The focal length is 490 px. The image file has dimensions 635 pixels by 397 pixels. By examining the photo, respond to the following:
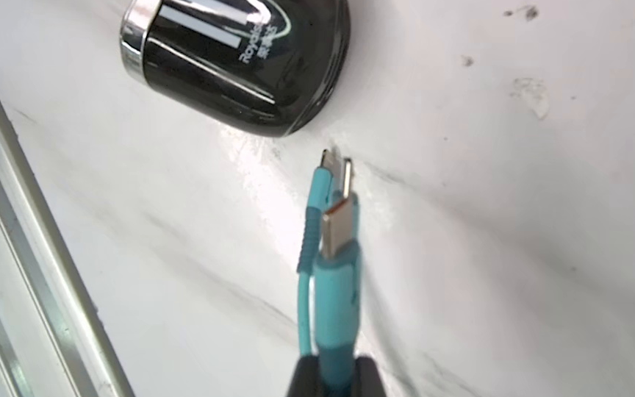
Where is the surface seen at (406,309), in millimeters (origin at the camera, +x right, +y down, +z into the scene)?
(29, 32, 167)

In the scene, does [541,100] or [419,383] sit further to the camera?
[419,383]

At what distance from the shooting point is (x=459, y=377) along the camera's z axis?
6.53 inches

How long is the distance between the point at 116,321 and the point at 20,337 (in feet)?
0.160

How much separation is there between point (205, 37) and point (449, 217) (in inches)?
3.59

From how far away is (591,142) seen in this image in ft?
0.468

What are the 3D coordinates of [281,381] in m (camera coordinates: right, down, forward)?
(-0.012, 0.058, 0.185)

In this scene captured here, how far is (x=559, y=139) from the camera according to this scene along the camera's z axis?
0.145 meters

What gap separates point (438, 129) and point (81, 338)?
16.0 centimetres

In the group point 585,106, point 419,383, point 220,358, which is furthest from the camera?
point 220,358

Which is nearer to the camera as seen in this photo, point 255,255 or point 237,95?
point 237,95

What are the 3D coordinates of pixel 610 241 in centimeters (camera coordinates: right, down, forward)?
(8.6, 1.1, 14.6)

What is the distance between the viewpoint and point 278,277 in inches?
7.07

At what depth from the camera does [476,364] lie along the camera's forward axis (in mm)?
163

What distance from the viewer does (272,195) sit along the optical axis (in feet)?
0.576

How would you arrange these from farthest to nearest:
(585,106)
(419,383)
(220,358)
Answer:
(220,358) → (419,383) → (585,106)

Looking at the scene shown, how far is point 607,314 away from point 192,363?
141 millimetres

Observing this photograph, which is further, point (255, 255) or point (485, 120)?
point (255, 255)

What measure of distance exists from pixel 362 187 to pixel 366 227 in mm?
13

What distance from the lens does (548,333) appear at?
6.12 inches

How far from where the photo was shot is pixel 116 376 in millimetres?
208

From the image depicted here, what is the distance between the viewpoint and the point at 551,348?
0.512ft

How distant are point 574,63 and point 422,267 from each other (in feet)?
0.246
